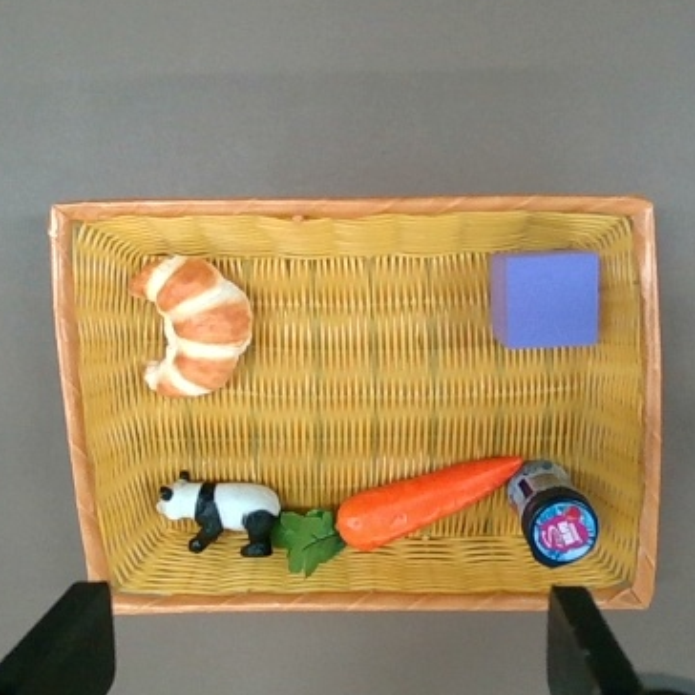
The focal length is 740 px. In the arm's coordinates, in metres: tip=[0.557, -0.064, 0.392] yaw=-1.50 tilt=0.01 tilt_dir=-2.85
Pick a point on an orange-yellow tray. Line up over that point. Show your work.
Orange-yellow tray: at (371, 363)
Spot straight below the gripper: (361, 379)
Error right in the picture ≈ 0.007 m
Error up in the picture ≈ 0.012 m
Picture right, in the arm's axes = (cos(yaw), sin(yaw)) = (cos(-1.50), sin(-1.50)) = (0.071, -0.997)
Picture up, in the arm's axes = (-sin(yaw), cos(yaw)) = (0.997, 0.071)
Move = error right · picture right + error up · picture up = 0.007 · (0.071, -0.997) + 0.012 · (0.997, 0.071) = (0.012, -0.006) m
Goal = tip + move = (0.557, -0.064) + (0.012, -0.006) = (0.569, -0.070) m
Length of the move = √(0.012² + (-0.006)²) = 0.013 m
Lined up before moving (within 0.02 m)? 0.013 < 0.02, so yes
